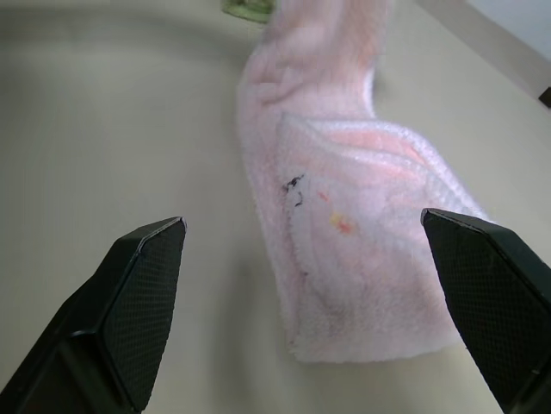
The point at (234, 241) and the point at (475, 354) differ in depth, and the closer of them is the point at (475, 354).
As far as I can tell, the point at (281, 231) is 173 millimeters from the camera.
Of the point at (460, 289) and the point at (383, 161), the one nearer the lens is the point at (460, 289).
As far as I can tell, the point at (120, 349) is 61 millimeters from the camera.
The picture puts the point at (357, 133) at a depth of 205 millimeters.
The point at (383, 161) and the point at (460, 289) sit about 120 millimeters from each other.
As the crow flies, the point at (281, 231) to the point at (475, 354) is 107 millimeters.
